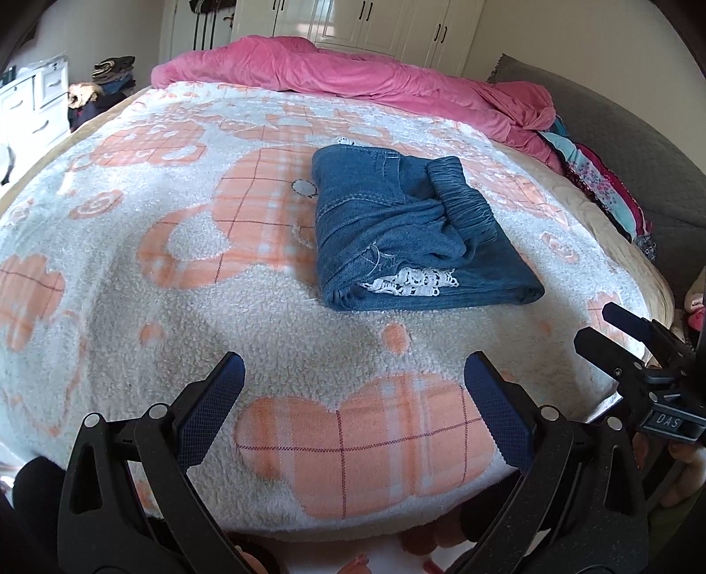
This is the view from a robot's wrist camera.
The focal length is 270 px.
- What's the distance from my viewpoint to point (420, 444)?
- Roughly 126 millimetres
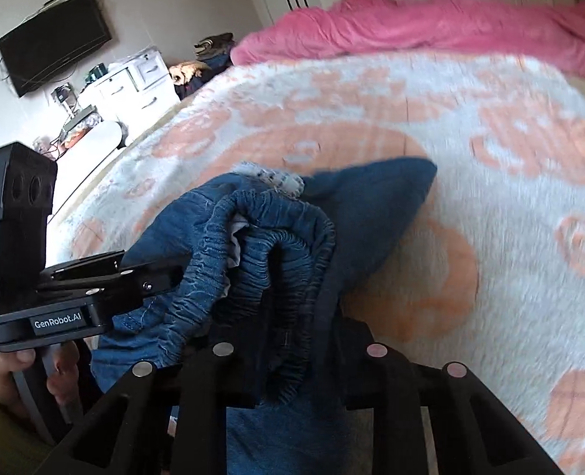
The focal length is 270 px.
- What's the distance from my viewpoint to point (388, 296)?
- Roughly 153 millimetres
